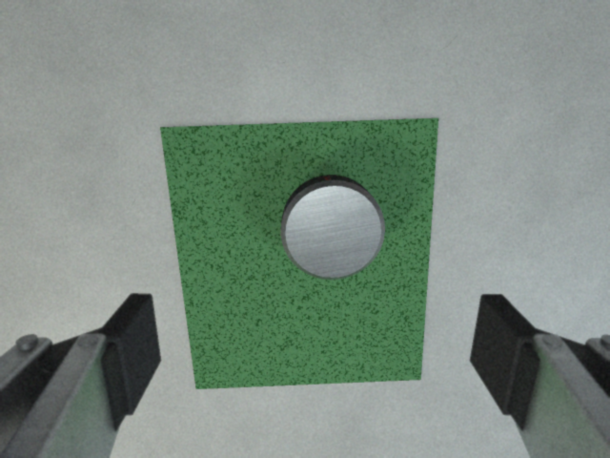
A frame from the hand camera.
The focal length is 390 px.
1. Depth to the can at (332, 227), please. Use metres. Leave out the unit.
0.312
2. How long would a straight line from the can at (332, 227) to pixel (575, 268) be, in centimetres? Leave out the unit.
24.3
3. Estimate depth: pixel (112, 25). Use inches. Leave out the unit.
11.7
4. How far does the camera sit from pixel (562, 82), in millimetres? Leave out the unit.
318
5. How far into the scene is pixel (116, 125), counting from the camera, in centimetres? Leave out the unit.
32.0
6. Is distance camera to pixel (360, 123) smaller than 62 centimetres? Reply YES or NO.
YES.
